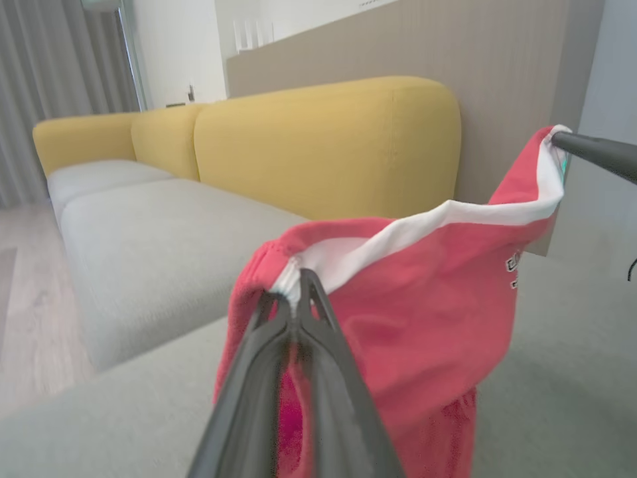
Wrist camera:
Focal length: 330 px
Between the surface at 266,186 and the surface at 335,416, the distance is 42.2 in.
From the viewpoint of this photo, the surface at 415,202 is 31.7 in away.
The vector from the surface at 353,401 to the surface at 119,204 has a length of 45.8 in.
Judging by eye, the surface at 180,421 is 10.3 in from the camera.
The depth of the surface at 353,401 is 2.5 in.
From the surface at 415,202 to the surface at 304,161 it is 12.6 in.
Comparing the surface at 266,186 and the surface at 304,161, the smaller distance from the camera belongs to the surface at 304,161.
Seen from the camera, the surface at 335,416 lies at a depth of 2.4 in.
